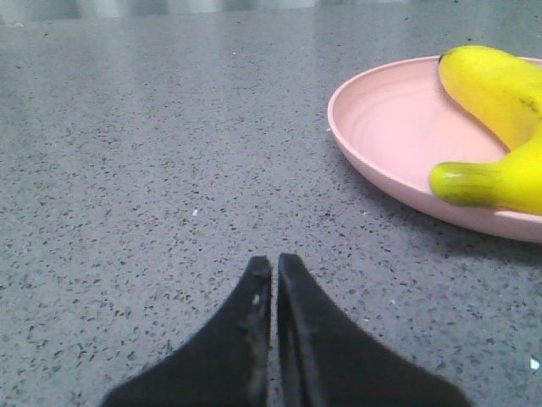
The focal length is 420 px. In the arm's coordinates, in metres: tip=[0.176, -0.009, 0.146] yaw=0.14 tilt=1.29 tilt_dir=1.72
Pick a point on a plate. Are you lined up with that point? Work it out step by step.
Plate: pixel (395, 123)
Going straight down, the gripper lands at: (268, 387)
Gap right in the image ~ 0.086 m
Gap up in the image ~ 0.184 m
Image right, in the arm's axes = (cos(yaw), sin(yaw)) = (cos(0.14), sin(0.14)) = (0.990, 0.140)
Image up, in the arm's axes = (-sin(yaw), cos(yaw)) = (-0.140, 0.990)
Move = gap right * image right + gap up * image up = 0.086 * (0.990, 0.140) + 0.184 * (-0.140, 0.990) = (0.059, 0.194) m
New position = tip + move = (0.176, -0.009) + (0.059, 0.194) = (0.235, 0.185) m
Length of the move = sqrt(0.059**2 + 0.194**2) = 0.203 m
Lined up (within 0.02 m)? 0.203 >= 0.02, so no
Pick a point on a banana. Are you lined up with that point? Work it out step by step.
Banana: pixel (497, 86)
Going straight down, the gripper lands at: (268, 387)
Gap right in the image ~ 0.131 m
Gap up in the image ~ 0.156 m
Image right, in the arm's axes = (cos(yaw), sin(yaw)) = (cos(0.14), sin(0.14)) = (0.990, 0.140)
Image up, in the arm's axes = (-sin(yaw), cos(yaw)) = (-0.140, 0.990)
Move = gap right * image right + gap up * image up = 0.131 * (0.990, 0.140) + 0.156 * (-0.140, 0.990) = (0.108, 0.173) m
New position = tip + move = (0.176, -0.009) + (0.108, 0.173) = (0.284, 0.164) m
Length of the move = sqrt(0.108**2 + 0.173**2) = 0.204 m
Lined up (within 0.02 m)? 0.204 >= 0.02, so no
